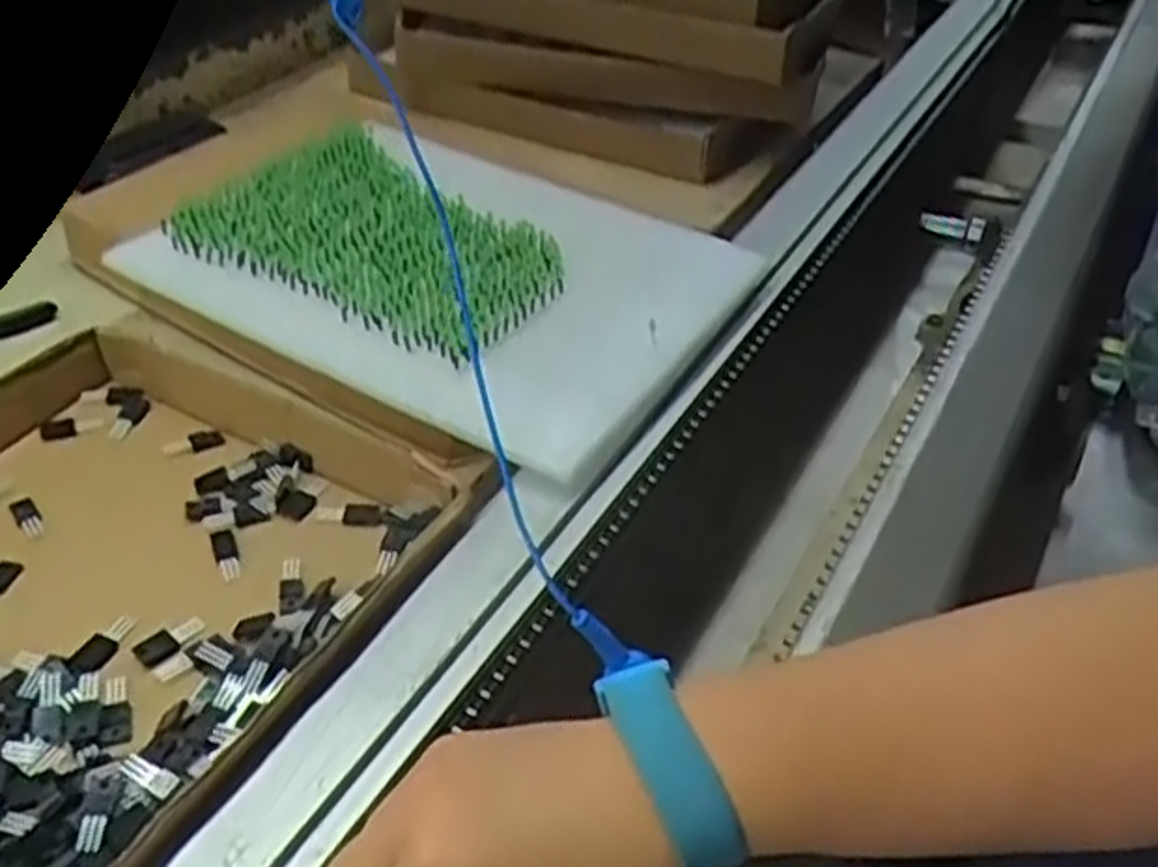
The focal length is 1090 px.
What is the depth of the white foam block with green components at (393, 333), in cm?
58.7
